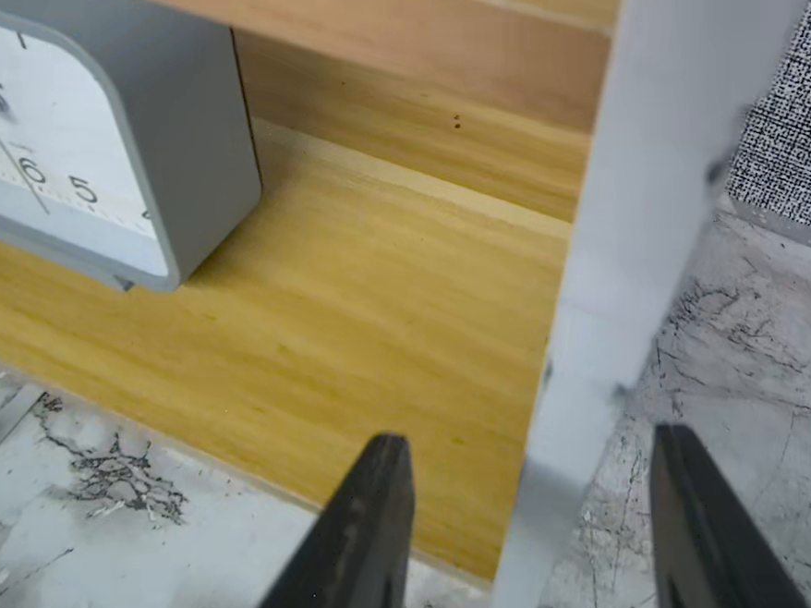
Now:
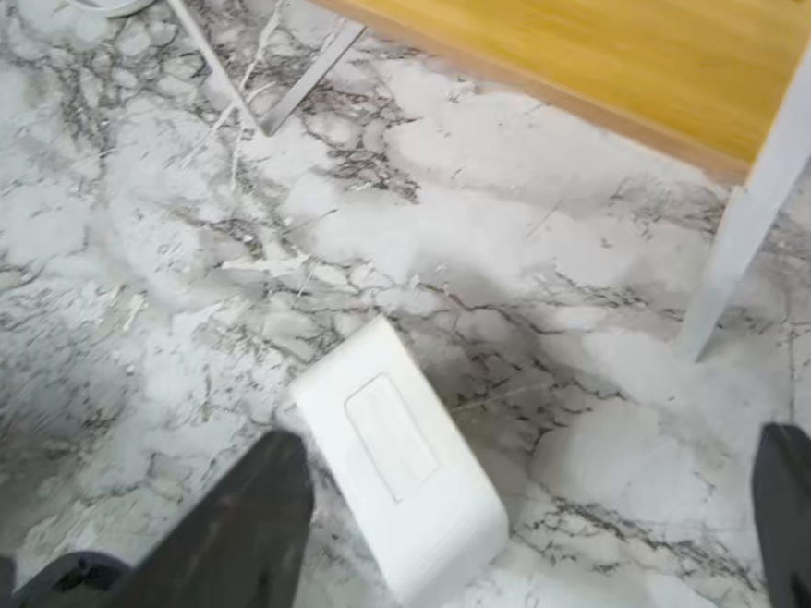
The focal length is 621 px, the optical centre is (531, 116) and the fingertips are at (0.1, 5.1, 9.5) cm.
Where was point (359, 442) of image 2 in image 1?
out of view
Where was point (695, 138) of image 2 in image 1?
[440, 552]
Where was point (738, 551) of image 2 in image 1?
out of view
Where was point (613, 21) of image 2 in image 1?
[363, 388]
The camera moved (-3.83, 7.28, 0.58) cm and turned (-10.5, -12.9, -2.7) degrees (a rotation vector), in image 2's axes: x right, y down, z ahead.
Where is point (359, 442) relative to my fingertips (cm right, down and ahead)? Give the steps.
In image 1: out of view, so can't triangulate
Estimated depth ≈ 21.6 cm
Right of the camera ≈ -6.0 cm
Down from the camera ≈ 10.6 cm
From the fingertips = (right, down, depth) - fingertips = (-6.0, 10.6, 21.6) - (0.1, 5.1, 9.5) = (-6.1, 5.5, 12.1) cm
Between the fingers? no
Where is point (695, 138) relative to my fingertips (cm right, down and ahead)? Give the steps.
In image 1: (440, 552)
Lens distortion: small, but non-square pixels can throw off triangulation
Estimated depth ≈ 18.8 cm
Right of the camera = (x - centre x) × depth / focal length = (695 - 531) × 18.8 / 621 = 5.0 cm
Down from the camera = (y - centre y) × depth / focal length = (138 - 116) × 18.8 / 621 = 0.7 cm
From the fingertips = (right, down, depth) - fingertips = (5.0, 0.7, 18.8) - (0.1, 5.1, 9.5) = (4.9, -4.4, 9.3) cm
Between the fingers? no
